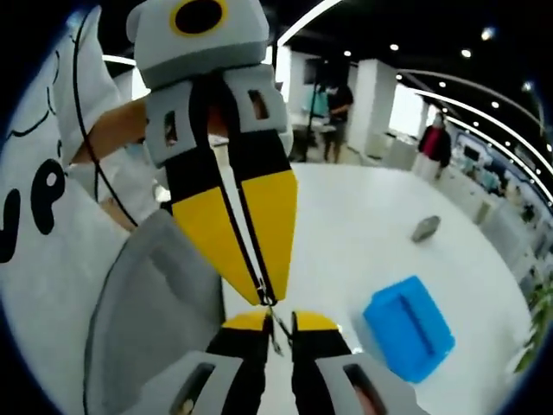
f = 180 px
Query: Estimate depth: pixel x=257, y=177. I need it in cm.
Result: About 7.6 centimetres.
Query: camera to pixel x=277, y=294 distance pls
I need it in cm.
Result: It's roughly 8.7 centimetres from the lens.
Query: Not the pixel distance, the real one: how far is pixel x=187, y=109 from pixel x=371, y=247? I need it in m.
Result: Best guess: 0.433 metres.
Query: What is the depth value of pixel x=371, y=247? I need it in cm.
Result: About 39.3 centimetres from the camera.
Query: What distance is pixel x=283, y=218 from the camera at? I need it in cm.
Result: About 8.1 centimetres.
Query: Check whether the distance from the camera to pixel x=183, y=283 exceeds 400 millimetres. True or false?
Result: False
